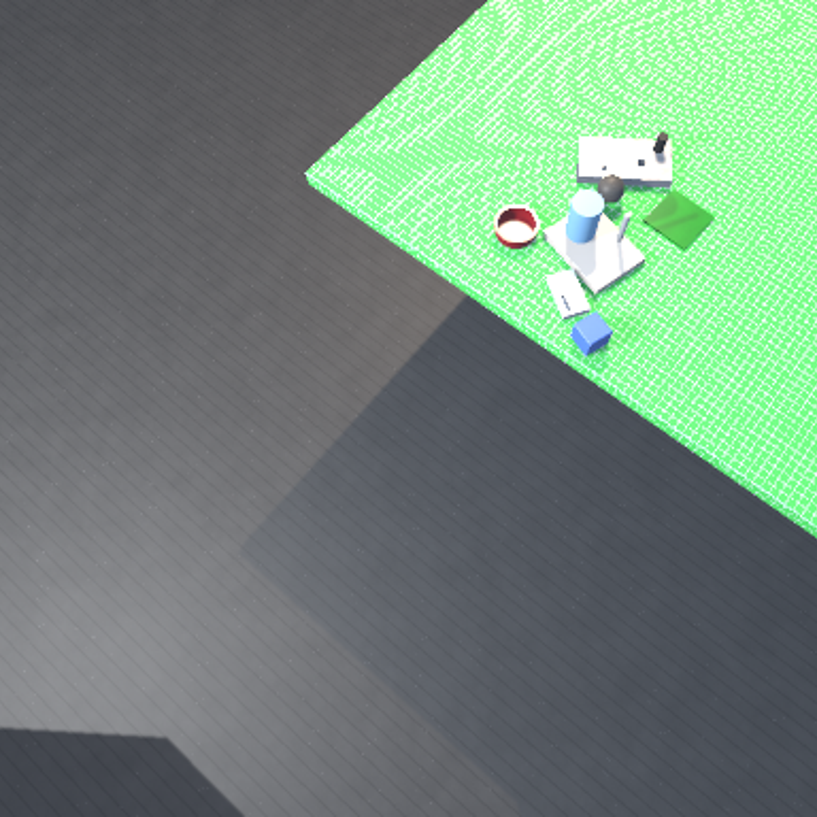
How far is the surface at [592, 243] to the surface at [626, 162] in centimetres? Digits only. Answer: 15
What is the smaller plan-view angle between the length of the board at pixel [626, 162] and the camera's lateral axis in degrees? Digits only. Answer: 6
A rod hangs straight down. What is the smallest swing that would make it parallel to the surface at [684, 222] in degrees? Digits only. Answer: 90
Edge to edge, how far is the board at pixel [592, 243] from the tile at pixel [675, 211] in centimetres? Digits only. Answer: 5
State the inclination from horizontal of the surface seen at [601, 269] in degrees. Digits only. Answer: 1
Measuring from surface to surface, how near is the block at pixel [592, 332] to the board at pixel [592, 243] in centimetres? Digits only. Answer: 5
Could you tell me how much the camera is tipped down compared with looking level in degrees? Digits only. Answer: 69
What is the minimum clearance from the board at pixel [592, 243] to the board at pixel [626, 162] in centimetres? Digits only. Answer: 4
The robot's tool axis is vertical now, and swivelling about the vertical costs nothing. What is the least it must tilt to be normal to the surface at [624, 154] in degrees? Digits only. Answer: 0
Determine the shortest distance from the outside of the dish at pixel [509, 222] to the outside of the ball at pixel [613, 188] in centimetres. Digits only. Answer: 10
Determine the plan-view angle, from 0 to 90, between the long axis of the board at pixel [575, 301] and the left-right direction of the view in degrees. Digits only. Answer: 74
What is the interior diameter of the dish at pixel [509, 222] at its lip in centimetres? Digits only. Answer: 6
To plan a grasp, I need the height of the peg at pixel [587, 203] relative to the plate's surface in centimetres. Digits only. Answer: 6
